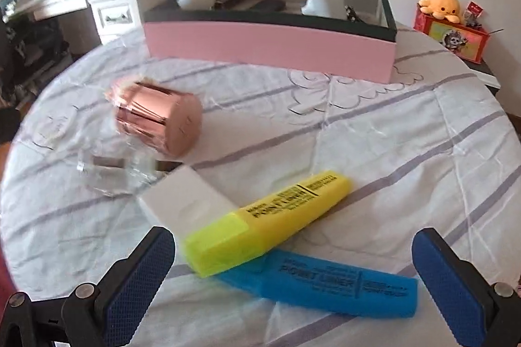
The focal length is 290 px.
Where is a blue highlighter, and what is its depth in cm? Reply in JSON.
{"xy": [325, 284], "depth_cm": 11.8}
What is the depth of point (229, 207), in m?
0.141
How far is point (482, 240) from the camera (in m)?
0.143
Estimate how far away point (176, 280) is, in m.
0.127
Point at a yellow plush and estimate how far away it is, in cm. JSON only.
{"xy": [442, 3], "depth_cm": 95.4}
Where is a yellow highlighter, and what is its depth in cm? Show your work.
Position in the image: (269, 222)
Endpoints: (259, 199), (280, 244)
Span in the image = √((280 − 259)² + (244 − 199)²) = 50 px
True span ≈ 2.4 cm
Distance from the camera = focal length × true span / span in the image = 290 × 2.4 / 50 = 13.9 cm
